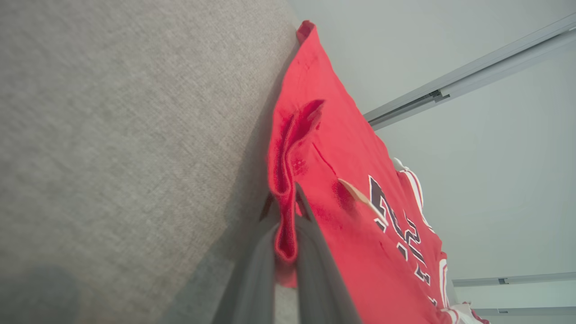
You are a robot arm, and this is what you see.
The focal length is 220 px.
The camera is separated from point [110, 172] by 6.8 centimeters.
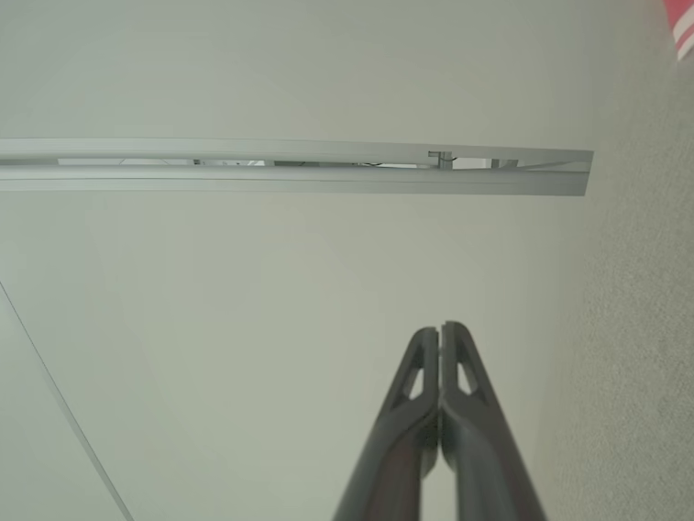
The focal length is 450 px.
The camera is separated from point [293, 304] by 82.7 centimeters.
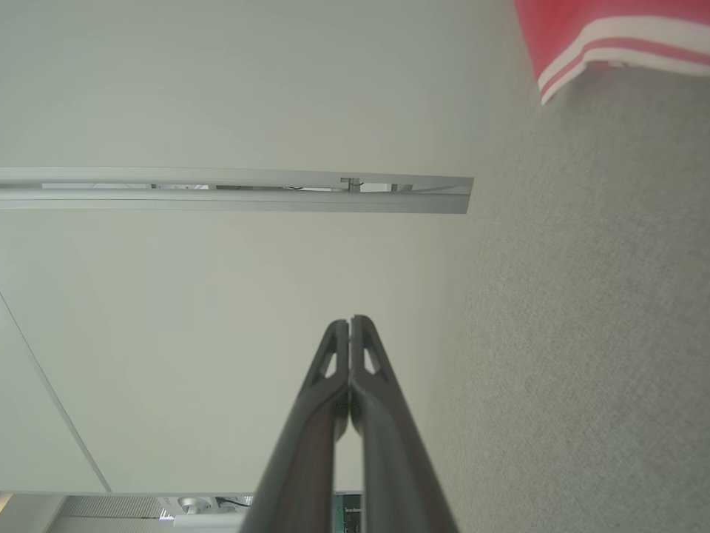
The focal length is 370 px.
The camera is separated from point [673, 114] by 16.0 centimeters.
